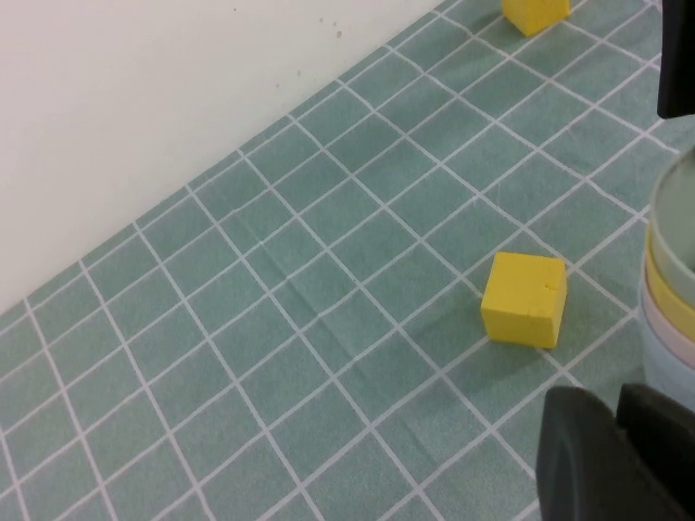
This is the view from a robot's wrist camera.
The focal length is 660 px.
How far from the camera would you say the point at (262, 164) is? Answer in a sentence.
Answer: The camera's distance to the point at (262, 164) comes out to 498 millimeters.
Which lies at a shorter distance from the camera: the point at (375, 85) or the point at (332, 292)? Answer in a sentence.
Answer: Between the point at (375, 85) and the point at (332, 292), the one more in the foreground is the point at (332, 292).
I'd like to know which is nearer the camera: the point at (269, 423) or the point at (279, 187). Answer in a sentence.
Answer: Measured from the camera, the closer of the point at (269, 423) and the point at (279, 187) is the point at (269, 423).
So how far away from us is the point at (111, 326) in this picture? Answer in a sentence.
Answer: The distance between the lens and the point at (111, 326) is 451 millimeters.
